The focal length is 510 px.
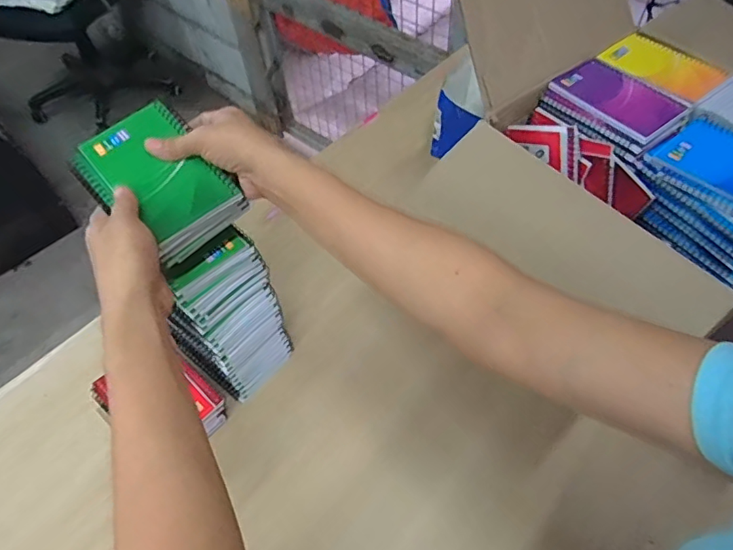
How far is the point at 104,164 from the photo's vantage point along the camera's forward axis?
0.460 metres

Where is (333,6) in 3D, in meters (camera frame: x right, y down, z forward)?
(-0.112, -0.933, 1.780)

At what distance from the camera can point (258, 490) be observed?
625 millimetres

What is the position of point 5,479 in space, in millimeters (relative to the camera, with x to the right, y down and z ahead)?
(-446, 253, 660)

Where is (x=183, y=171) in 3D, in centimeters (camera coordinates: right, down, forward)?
(-15.7, -8.9, 45.0)

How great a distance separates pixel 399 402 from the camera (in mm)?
655

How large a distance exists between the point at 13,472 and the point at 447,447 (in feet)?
1.783

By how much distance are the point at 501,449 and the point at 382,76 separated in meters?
1.584

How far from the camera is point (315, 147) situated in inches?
98.92

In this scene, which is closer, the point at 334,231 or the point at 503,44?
the point at 334,231

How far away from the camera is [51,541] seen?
1.994ft

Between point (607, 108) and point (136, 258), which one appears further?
point (607, 108)

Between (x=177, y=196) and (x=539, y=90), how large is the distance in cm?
42.6

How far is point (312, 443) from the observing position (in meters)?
0.654

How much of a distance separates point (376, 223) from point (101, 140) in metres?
0.268

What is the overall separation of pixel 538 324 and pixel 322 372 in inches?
16.60

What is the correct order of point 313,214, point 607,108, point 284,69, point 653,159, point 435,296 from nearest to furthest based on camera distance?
point 435,296 < point 313,214 < point 653,159 < point 607,108 < point 284,69

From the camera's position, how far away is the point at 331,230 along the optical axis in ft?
1.318

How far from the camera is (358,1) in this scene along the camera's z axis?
66.18 inches

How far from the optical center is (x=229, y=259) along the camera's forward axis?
0.516 m

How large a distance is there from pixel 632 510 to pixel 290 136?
92.70 inches

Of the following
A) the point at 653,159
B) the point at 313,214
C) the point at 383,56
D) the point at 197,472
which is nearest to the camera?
the point at 197,472

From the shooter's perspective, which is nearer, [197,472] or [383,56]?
[197,472]
